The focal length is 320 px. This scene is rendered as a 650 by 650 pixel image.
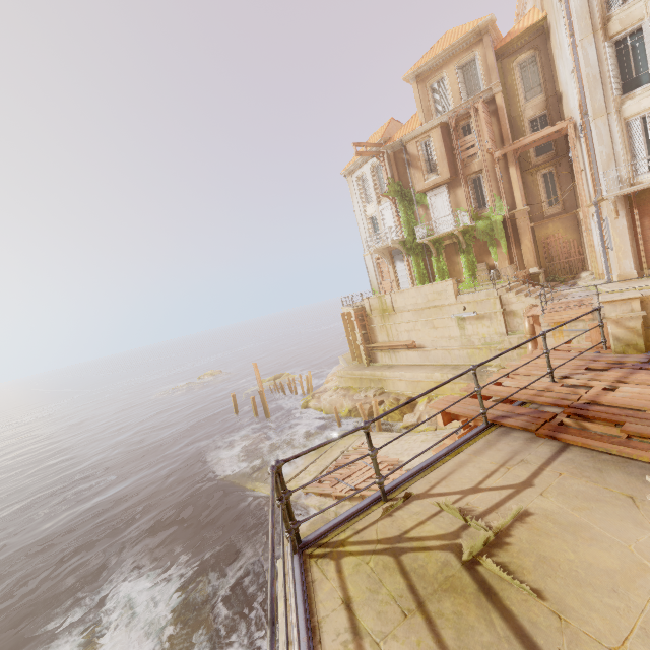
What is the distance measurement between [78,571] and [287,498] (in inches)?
812

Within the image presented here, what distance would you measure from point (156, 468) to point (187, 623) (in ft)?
60.2

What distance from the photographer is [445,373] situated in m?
20.7

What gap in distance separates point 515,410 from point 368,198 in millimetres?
29571

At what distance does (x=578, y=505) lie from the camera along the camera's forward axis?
10.5 ft

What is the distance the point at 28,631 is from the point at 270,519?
64.0ft

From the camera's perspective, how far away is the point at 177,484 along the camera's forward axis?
23203mm

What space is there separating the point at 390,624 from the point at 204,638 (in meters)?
12.1

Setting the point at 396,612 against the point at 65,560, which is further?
the point at 65,560

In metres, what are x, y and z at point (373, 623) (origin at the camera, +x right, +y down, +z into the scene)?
(0.38, 2.36, 2.58)

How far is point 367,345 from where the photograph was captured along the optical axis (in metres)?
27.1

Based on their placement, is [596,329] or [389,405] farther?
[389,405]

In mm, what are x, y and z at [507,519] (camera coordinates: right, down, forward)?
(1800, 1920, 3209)

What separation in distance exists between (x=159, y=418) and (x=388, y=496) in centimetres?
4718

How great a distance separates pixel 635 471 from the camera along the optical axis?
3.45 m

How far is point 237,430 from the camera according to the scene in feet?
104

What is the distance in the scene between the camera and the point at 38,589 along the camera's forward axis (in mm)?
15836

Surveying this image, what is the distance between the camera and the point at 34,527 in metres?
22.2

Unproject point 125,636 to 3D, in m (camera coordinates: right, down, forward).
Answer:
(-6.98, 10.88, 11.36)

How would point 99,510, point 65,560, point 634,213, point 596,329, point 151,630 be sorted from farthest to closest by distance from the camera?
point 99,510 → point 65,560 → point 634,213 → point 151,630 → point 596,329

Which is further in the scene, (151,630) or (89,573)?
(89,573)

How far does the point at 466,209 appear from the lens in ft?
80.8

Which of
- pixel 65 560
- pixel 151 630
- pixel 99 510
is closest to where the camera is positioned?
pixel 151 630
